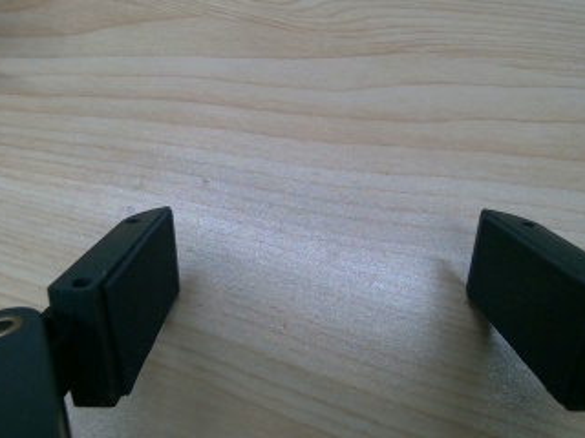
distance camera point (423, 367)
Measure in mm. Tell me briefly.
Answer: The depth of point (423, 367) is 91 millimeters.
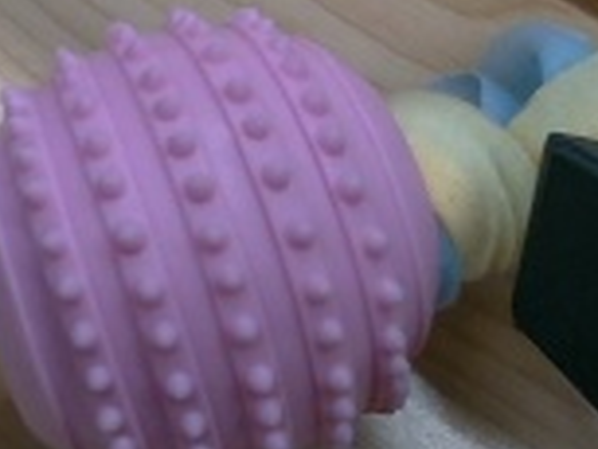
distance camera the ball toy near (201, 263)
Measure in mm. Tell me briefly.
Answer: The depth of the ball toy near (201, 263) is 86 millimeters.
